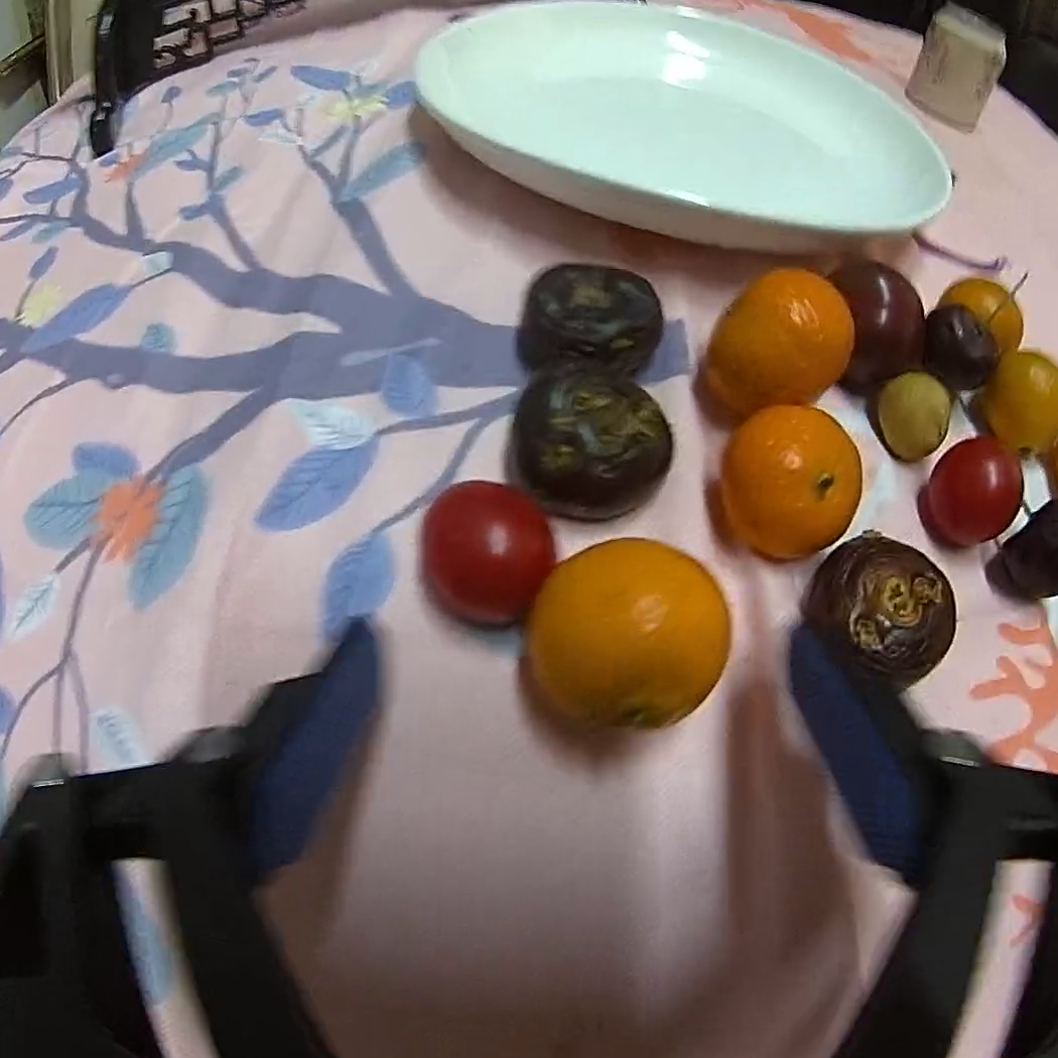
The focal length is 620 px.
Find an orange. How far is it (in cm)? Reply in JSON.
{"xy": [628, 634], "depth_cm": 10.5}
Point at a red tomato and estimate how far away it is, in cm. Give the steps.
Pixel: (488, 538)
Edges: (488, 482), (488, 624)
Apparent span = 624 - 482 = 142 px
Actual span ≈ 3.1 cm
Depth = focal length × actual span / apparent span = 620 × 3.1 / 142 = 13.5 cm
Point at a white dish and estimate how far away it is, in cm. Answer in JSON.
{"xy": [689, 124], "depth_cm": 27.2}
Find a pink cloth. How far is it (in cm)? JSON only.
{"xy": [157, 420], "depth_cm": 15.7}
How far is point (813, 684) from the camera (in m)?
0.099
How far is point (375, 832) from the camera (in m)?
0.108
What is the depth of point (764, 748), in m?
0.126
